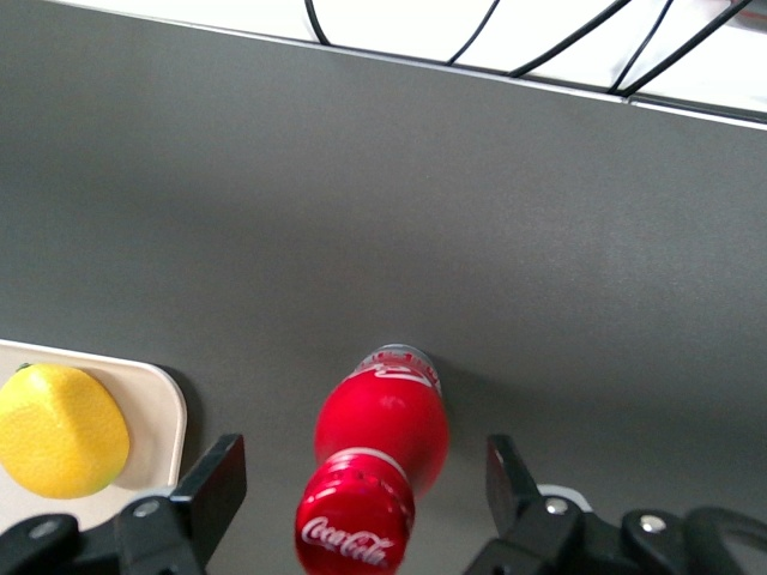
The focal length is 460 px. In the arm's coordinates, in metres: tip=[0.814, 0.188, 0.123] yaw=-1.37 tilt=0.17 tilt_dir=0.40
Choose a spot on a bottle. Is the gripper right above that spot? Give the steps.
Bottle: pixel (381, 434)
Going straight down, the gripper lands at: (360, 446)
Gap right in the image ≈ 0.008 m
Gap up in the image ≈ 0.006 m
Image right, in the arm's axes = (cos(yaw), sin(yaw)) = (cos(-1.37), sin(-1.37)) = (0.199, -0.980)
Image up, in the arm's axes = (-sin(yaw), cos(yaw)) = (0.980, 0.199)
Move = gap right × image right + gap up × image up = 0.008 × (0.199, -0.980) + 0.006 × (0.980, 0.199) = (0.007, -0.007) m
Target = tip + move = (0.814, 0.188) + (0.007, -0.007) = (0.821, 0.181) m
Distance to move = √(0.007² + (-0.007)²) = 0.010 m
Lined up (within 0.02 m)? 0.010 < 0.02, so yes
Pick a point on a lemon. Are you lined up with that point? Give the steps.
Lemon: pixel (65, 443)
Going straight down, the gripper lands at: (360, 446)
Gap right in the image ≈ -0.170 m
Gap up in the image ≈ -0.024 m
Image right, in the arm's axes = (cos(yaw), sin(yaw)) = (cos(-1.37), sin(-1.37)) = (0.199, -0.980)
Image up, in the arm's axes = (-sin(yaw), cos(yaw)) = (0.980, 0.199)
Move = gap right × image right + gap up × image up = -0.170 × (0.199, -0.980) + (-0.024) × (0.980, 0.199) = (-0.057, 0.162) m
Target = tip + move = (0.814, 0.188) + (-0.057, 0.162) = (0.757, 0.350) m
Distance to move = √((-0.057)² + 0.162²) = 0.172 m
Lined up (within 0.02 m)? 0.172 ≥ 0.02, so no
